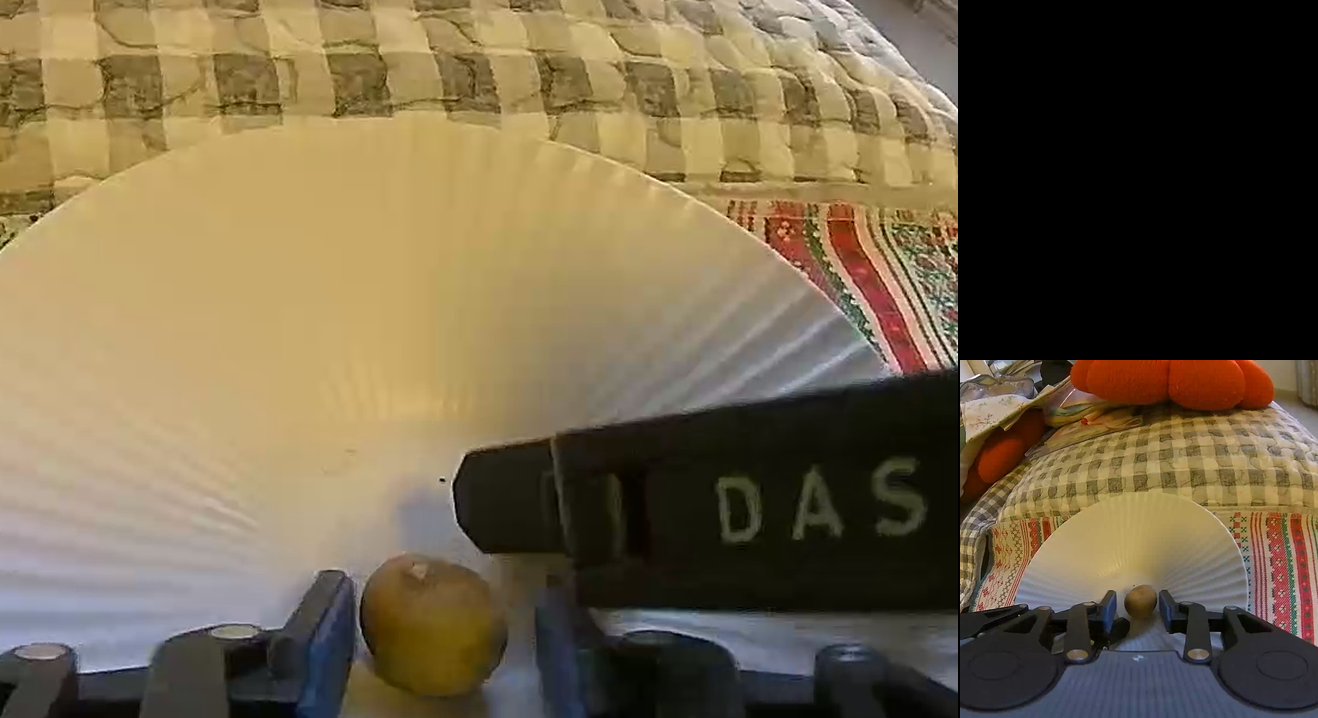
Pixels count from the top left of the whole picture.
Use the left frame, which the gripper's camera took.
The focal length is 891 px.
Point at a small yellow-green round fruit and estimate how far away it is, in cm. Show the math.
Pixel: (432, 627)
Opposite edges: (434, 557), (434, 699)
Apparent size = 699 - 557 = 142 px
Actual size ≈ 2.6 cm
Distance = focal length × actual size / apparent size = 891 × 2.6 / 142 = 16.3 cm
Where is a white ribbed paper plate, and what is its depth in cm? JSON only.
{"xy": [184, 342], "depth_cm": 18.8}
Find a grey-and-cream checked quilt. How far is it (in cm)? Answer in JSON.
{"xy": [184, 31], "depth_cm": 21.4}
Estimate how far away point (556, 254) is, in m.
0.22
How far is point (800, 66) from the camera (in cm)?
27.9
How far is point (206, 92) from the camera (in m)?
0.21
